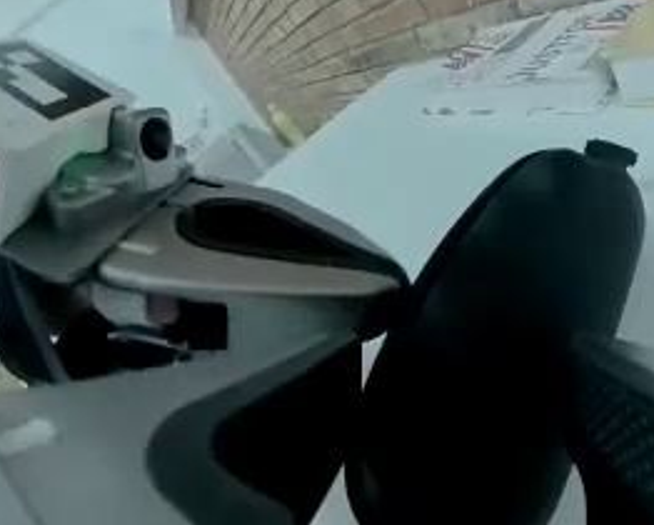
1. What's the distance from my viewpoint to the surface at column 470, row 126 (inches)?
13.2in.
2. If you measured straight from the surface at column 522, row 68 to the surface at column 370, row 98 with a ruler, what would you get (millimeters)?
~416mm
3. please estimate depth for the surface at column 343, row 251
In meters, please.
The camera is 0.154m from the surface at column 343, row 251.
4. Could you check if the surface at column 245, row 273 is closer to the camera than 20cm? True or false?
True.
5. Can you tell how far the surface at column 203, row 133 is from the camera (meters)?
Roughly 2.113m from the viewpoint.
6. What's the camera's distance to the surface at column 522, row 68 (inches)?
About 10.5in.
